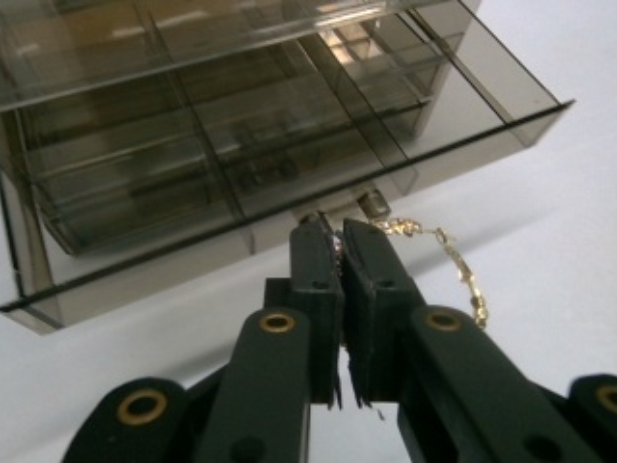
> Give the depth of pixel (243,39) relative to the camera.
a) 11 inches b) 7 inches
b
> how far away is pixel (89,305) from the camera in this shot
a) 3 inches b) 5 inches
b
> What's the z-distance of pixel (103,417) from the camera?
2 inches
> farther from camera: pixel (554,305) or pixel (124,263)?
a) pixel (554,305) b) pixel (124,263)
a
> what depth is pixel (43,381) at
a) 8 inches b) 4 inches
a
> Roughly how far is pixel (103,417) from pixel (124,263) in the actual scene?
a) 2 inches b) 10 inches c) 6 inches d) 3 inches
d
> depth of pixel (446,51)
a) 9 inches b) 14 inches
a
